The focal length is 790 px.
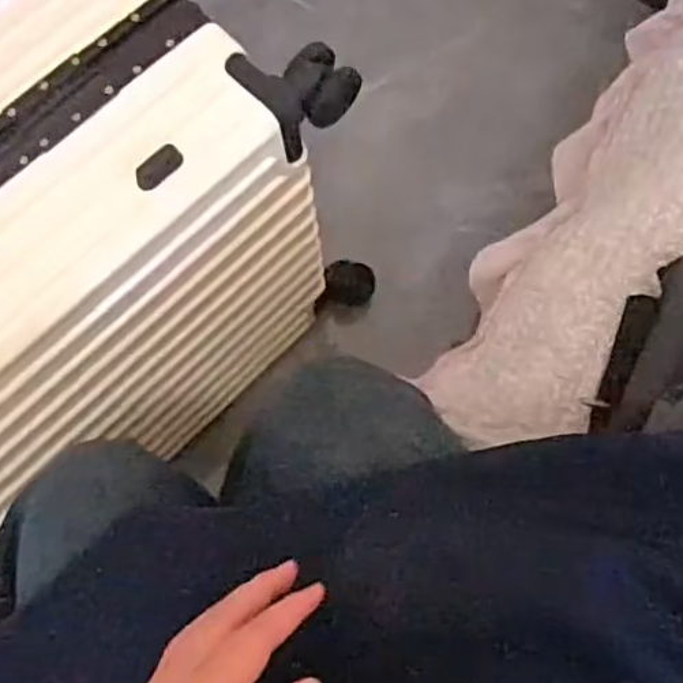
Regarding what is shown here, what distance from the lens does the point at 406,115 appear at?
3.584ft

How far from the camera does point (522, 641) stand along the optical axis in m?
0.39

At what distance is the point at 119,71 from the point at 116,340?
0.698 feet

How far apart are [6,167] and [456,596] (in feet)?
1.47

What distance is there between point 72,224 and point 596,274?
1.273 ft

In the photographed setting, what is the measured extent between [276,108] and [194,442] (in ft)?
1.42

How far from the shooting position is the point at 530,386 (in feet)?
1.89

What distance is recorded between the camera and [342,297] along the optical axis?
990mm

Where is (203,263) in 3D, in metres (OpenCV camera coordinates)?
(-0.118, -0.065, 0.665)

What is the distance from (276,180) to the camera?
665mm

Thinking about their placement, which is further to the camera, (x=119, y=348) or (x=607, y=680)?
(x=119, y=348)

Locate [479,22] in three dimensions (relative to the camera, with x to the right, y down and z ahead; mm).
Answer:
(190, -445, 1131)

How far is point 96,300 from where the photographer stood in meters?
0.59

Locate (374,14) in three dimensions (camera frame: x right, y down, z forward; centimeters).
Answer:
(4.3, -45.7, 112.7)

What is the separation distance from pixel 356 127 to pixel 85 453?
693mm

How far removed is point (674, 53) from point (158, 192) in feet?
1.47

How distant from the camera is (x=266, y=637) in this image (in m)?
0.33

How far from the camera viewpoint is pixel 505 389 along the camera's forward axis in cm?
58.6

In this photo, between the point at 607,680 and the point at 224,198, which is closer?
the point at 607,680

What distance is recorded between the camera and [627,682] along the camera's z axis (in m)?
0.38
